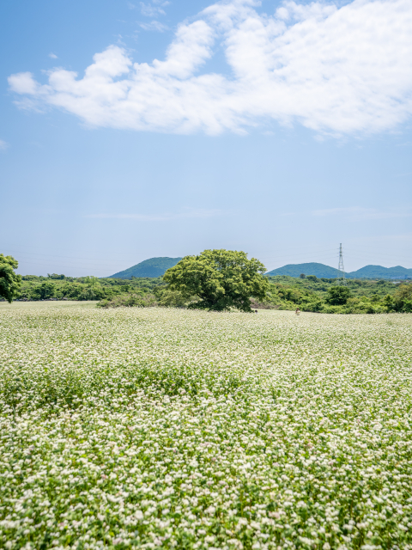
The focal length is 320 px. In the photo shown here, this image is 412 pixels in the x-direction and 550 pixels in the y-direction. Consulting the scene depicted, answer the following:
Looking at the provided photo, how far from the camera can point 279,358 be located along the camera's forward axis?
45.7 feet

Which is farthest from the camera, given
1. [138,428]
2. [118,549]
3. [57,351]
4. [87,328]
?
[87,328]

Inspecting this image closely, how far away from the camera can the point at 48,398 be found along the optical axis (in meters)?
9.59

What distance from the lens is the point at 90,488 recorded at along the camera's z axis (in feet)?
17.7

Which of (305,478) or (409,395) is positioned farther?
(409,395)

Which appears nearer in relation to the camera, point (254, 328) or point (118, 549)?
point (118, 549)

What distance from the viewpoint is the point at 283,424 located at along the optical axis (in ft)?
24.8

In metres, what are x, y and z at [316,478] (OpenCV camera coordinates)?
(2.05, 3.77, 5.92)

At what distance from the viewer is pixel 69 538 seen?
4.42m

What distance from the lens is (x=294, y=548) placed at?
433 cm

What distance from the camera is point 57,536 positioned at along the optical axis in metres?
4.47

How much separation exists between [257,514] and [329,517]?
1065mm

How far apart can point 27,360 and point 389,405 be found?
12.0 m

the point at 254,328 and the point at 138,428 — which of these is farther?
the point at 254,328

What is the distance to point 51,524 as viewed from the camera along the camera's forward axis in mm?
4547

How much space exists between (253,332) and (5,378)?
45.0 feet

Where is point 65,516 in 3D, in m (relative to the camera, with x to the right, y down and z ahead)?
(-2.01, 3.45, 4.57)

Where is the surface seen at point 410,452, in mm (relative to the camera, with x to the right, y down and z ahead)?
(4332, 3751, 6750)

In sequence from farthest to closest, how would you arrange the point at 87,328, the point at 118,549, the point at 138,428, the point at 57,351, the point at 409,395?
the point at 87,328 → the point at 57,351 → the point at 409,395 → the point at 138,428 → the point at 118,549

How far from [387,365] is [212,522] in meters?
11.5

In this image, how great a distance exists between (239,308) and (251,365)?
1159 inches

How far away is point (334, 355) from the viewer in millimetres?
15117

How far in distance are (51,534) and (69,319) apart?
2119cm
